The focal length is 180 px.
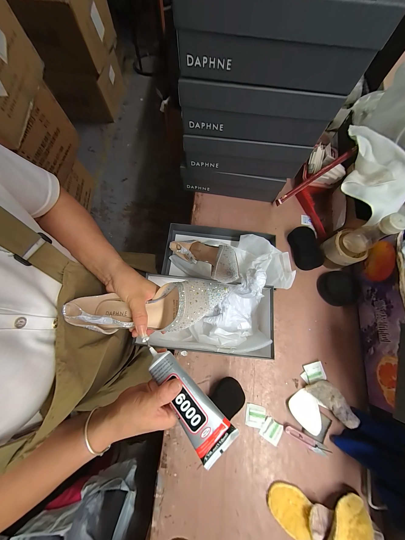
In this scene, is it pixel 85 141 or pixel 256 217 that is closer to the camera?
pixel 256 217

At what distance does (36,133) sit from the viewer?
2.724 feet

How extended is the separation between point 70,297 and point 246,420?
1.473 ft

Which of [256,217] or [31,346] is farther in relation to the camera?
[256,217]

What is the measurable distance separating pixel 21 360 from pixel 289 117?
566mm

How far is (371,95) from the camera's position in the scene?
1.844 feet

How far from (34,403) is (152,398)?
135 mm

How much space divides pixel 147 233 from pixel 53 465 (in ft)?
4.084

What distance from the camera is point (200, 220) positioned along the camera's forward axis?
0.572 m

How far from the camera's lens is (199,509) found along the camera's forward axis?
1.206ft

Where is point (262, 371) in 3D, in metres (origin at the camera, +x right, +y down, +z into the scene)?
(0.148, 0.249, 0.448)

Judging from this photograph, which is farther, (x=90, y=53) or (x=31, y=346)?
(x=90, y=53)

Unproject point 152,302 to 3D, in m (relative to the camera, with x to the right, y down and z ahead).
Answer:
(-0.086, 0.056, 0.311)

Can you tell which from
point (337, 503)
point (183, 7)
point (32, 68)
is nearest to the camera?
point (183, 7)

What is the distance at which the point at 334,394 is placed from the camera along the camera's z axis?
0.412 m

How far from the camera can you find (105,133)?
148.3 cm

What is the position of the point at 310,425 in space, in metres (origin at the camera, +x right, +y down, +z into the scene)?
(0.238, 0.342, 0.401)

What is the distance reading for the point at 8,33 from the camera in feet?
2.048

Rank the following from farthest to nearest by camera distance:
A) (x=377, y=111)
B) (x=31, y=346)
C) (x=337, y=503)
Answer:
(x=377, y=111), (x=337, y=503), (x=31, y=346)

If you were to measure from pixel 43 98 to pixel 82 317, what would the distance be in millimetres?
1075

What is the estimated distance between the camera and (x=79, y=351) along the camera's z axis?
0.277 metres

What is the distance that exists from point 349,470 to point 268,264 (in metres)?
0.476

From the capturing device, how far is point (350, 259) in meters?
0.463
